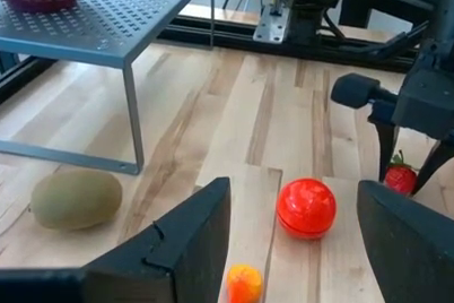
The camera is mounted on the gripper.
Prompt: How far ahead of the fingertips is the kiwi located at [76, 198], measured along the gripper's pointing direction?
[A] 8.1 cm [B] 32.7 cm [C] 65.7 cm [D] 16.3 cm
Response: D

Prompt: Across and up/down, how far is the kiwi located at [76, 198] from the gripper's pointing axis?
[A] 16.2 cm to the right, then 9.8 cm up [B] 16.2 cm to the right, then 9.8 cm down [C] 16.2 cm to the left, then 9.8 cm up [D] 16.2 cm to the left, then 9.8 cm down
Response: D

